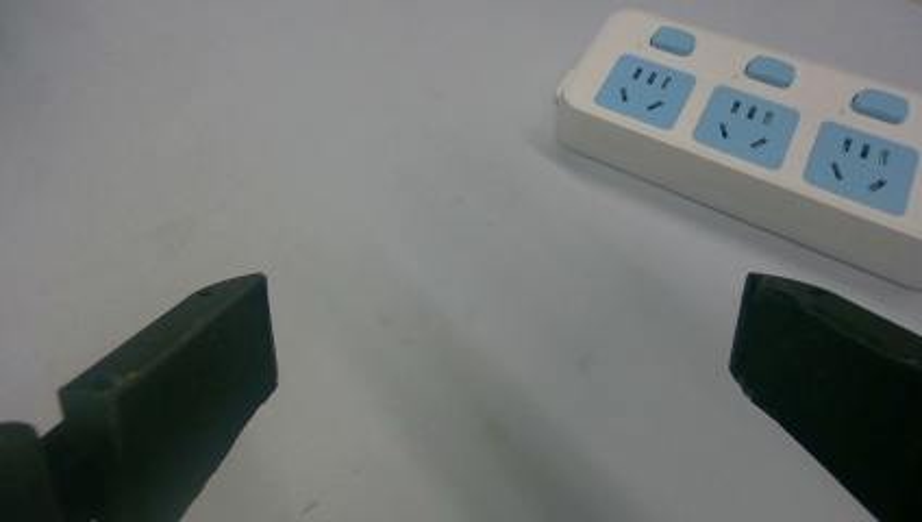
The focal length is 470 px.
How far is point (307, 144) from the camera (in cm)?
23.6
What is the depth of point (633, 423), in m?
0.17
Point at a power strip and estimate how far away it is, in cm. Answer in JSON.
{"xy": [751, 125], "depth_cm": 18.8}
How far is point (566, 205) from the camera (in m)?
0.21
